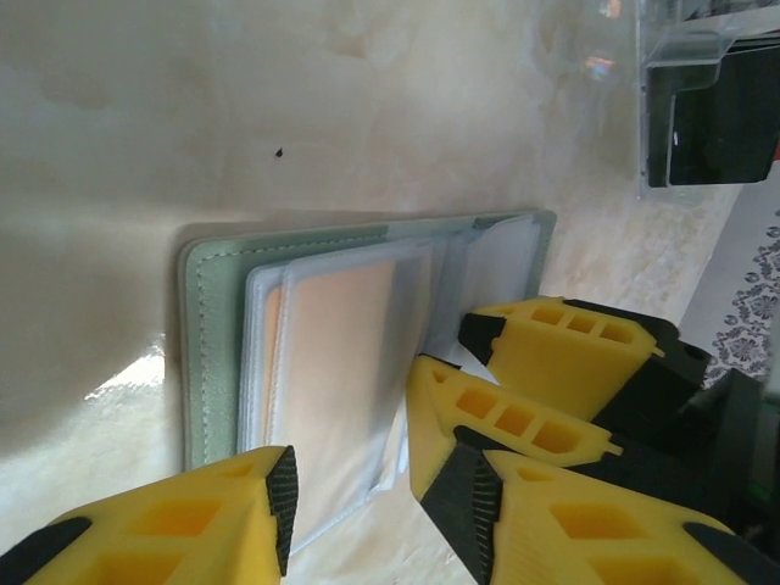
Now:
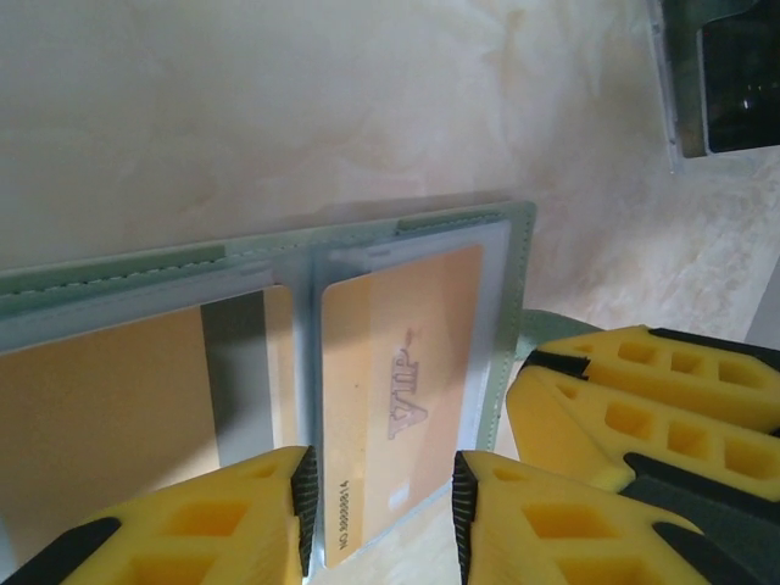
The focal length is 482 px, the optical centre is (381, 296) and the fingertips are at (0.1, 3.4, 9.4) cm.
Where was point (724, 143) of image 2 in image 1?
[680, 177]
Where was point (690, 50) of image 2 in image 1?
[664, 109]
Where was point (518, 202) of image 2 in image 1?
[544, 211]
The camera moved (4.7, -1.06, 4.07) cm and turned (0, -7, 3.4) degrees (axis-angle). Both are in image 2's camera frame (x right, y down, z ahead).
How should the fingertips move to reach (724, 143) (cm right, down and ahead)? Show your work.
Match in image 1: (680, 177)
Lens distortion: small
With the camera's turn undone = (680, 177) rotated by (0, 7, -3.4) degrees = (760, 145)
Parallax in x = 760 - 724 = 36 px
Pixels from centre = 760 - 381 = 379 px
Depth = (focal length · move right - pixels from centre · move ahead) / parallax = (482 · 4.7 - 379 · 4.07) / 36 = (2265.4 - 1542.53) / 36 = 722.87 / 36 = 20.1 cm
Right of the camera ≈ 14.6 cm
Down from the camera ≈ -6.5 cm
Offset = (right, down, depth) - fingertips = (14.6, -6.5, 20.1) - (0.1, 3.4, 9.4) = (14.5, -9.9, 10.7) cm
Would the fingertips close on that exact spot? no
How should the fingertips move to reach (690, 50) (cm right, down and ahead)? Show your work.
Match in image 1: (664, 109)
Lens distortion: small
With the camera's turn undone = (664, 109) rotated by (0, 7, -3.4) degrees = (737, 74)
Parallax in x = 737 - 690 = 47 px
Pixels from centre = 737 - 381 = 356 px
Depth = (focal length · move right - pixels from centre · move ahead) / parallax = (482 · 4.7 - 356 · 4.07) / 47 = (2265.4 - 1448.92) / 47 = 816.48 / 47 = 17.4 cm
Right of the camera ≈ 11.3 cm
Down from the camera ≈ -9.0 cm
Offset = (right, down, depth) - fingertips = (11.3, -9.0, 17.4) - (0.1, 3.4, 9.4) = (11.2, -12.4, 8.0) cm
Would the fingertips close on that exact spot? no
